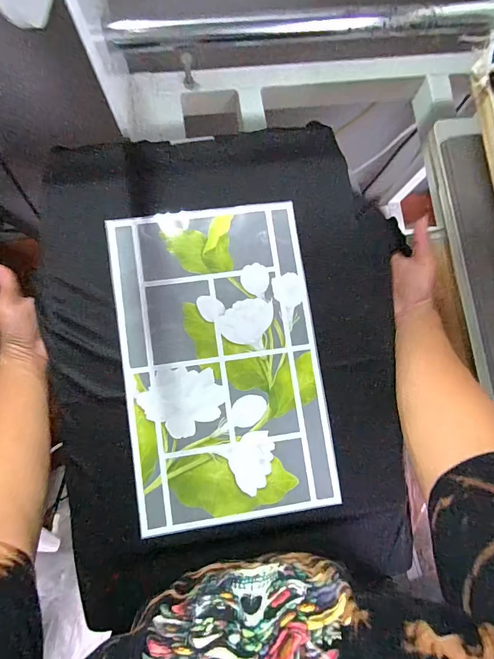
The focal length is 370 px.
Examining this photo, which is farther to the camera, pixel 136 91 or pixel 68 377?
pixel 136 91

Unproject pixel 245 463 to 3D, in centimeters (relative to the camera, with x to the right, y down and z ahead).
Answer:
(-0.2, 16.1, 44.5)

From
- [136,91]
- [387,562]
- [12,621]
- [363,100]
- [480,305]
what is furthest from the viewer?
[363,100]

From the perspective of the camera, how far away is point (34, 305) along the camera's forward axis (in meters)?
0.476

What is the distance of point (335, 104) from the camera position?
2.944ft

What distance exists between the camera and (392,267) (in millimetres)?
506

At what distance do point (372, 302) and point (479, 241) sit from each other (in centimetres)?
17.4

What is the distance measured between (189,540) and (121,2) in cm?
76.8

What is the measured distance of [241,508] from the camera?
0.440 metres

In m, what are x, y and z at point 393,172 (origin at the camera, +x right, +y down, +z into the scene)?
(0.473, -0.508, 1.197)

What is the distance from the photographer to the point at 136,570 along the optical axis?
0.454m

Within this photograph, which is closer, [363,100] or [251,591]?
[251,591]

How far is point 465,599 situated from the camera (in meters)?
0.249

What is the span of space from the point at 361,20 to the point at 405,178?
787mm

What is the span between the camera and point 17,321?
46.4 centimetres

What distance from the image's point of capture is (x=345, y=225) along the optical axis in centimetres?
49.9

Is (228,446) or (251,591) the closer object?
(251,591)

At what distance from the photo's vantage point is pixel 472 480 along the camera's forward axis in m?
0.299

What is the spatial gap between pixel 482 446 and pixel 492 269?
26.8 centimetres

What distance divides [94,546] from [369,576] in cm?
33.3

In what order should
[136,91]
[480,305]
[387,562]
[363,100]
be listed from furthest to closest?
1. [363,100]
2. [136,91]
3. [480,305]
4. [387,562]

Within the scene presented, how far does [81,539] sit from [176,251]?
367mm

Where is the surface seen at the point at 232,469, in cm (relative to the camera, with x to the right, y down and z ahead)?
(-1.7, 16.8, 44.5)
